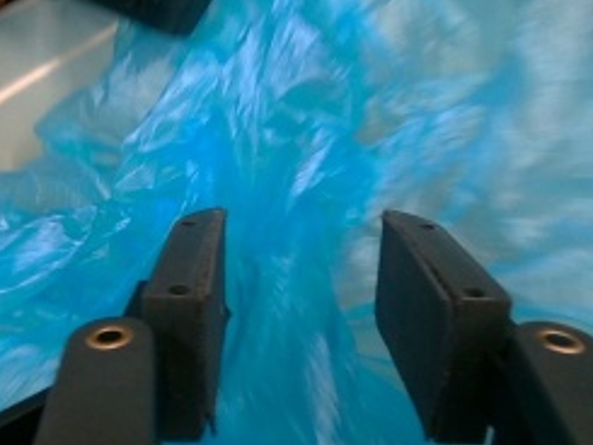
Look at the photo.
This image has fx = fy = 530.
> Which is closer to the camera if you compare the spot at pixel (x=424, y=395) and the spot at pixel (x=117, y=6)? Answer in a sentence.
It looks like the spot at pixel (x=424, y=395) is nearer.
> From the viewpoint of this shot, is the spot at pixel (x=480, y=327) under 50 mm away? Reply YES or NO.
NO.
> At what distance from the camera does the spot at pixel (x=199, y=13) appear? A rough figure will do. Tell me briefly.
Around 164 mm.
> Camera distance of the spot at pixel (x=451, y=414)? A rough figure will do. Answer in a sentence.
I'd estimate 80 mm.
> Determine the distance from the spot at pixel (x=117, y=6) to the spot at pixel (x=199, y=13). A rough figure will do. Answer in a sentence.
I'd say 26 mm.
